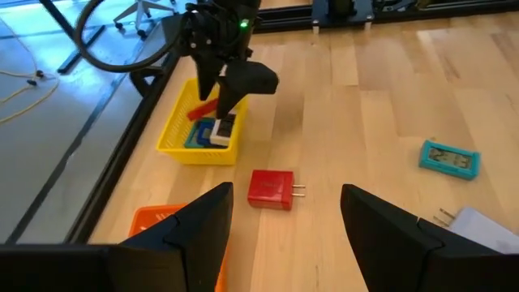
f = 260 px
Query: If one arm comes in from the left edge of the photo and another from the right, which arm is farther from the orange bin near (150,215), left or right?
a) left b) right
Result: b
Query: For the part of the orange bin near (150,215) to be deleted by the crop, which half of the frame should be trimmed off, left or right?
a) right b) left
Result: b
